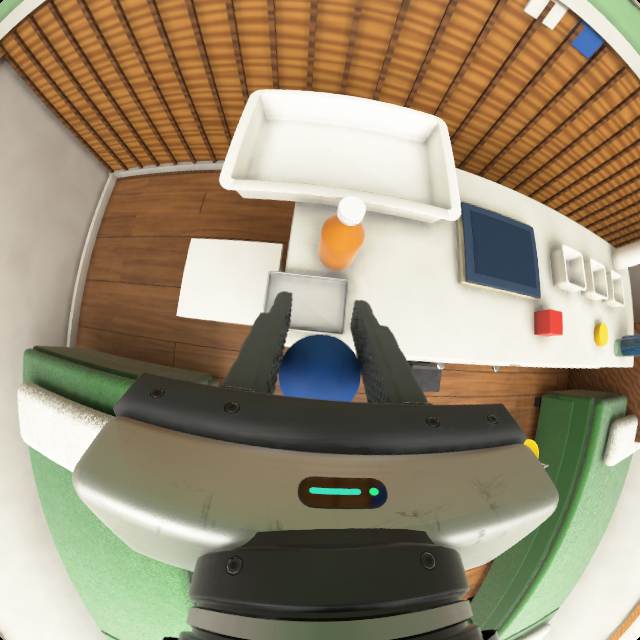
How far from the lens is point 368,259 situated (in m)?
0.446

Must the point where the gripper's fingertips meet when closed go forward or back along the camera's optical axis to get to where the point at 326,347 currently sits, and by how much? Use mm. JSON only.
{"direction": "back", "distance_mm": 57}

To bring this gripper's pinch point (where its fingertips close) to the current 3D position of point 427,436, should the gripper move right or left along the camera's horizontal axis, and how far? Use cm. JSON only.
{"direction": "right", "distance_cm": 2.8}

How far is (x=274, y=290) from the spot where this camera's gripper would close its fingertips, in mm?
235

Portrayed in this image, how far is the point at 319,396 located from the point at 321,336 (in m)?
0.034

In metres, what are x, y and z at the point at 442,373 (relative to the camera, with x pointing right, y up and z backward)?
(0.638, -0.279, -1.298)

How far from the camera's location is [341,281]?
0.432m

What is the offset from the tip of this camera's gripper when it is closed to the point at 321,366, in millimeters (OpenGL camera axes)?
(-1, -33, 60)

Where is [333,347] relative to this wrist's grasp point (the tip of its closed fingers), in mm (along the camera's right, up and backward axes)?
(6, -23, 56)

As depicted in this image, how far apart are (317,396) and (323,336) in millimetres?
34

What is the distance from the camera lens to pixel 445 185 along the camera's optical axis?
1.342 ft

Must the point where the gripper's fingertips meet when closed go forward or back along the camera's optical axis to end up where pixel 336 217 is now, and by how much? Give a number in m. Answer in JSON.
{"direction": "forward", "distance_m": 0.109}

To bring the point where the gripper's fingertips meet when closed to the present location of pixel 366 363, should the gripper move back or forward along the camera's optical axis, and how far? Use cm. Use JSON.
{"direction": "back", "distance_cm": 6.5}

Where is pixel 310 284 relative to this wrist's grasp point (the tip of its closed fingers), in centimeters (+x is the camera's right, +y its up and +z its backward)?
(-1.7, 5.0, -22.4)

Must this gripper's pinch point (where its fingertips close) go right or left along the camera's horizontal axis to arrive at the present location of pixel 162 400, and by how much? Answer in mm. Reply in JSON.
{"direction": "left", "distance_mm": 47}

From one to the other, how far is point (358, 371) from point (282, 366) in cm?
4.4

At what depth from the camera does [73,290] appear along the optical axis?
1161 millimetres

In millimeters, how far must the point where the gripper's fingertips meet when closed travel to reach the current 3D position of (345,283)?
236

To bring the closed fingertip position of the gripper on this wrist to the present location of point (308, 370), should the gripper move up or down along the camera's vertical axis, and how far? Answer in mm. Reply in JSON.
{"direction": "down", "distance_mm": 35}

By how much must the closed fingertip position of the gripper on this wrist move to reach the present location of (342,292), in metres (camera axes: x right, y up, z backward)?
(0.035, 0.037, -0.226)
